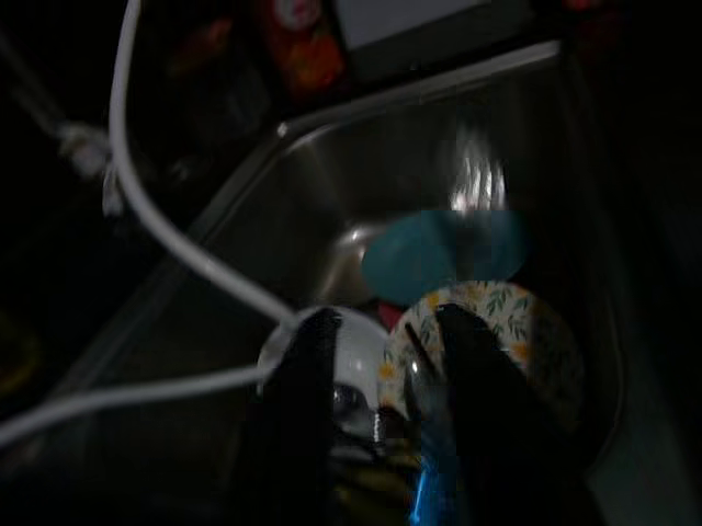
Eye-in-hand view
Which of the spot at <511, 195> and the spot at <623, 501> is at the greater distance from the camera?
the spot at <511, 195>
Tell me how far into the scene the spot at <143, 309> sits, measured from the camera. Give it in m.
0.380 m
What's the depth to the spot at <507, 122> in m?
0.487 m
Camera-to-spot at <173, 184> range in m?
0.556 m
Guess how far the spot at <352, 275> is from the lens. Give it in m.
0.568 m
